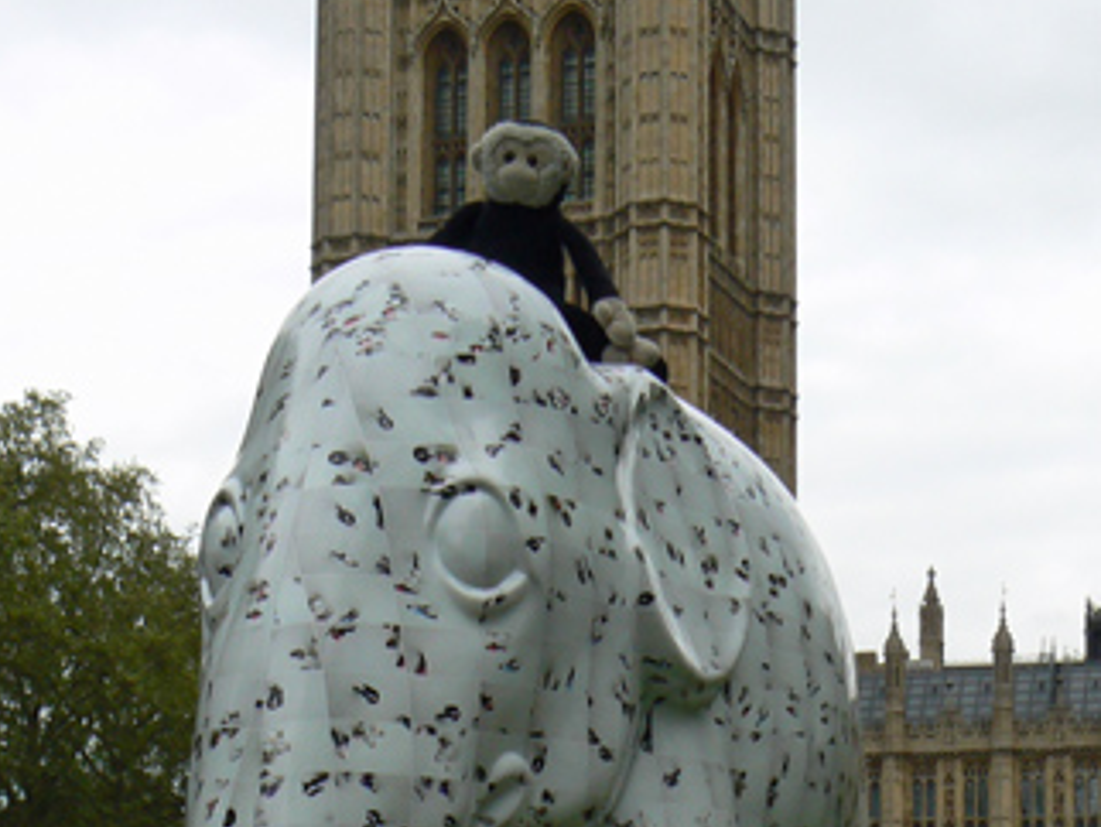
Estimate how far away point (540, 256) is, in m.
2.811
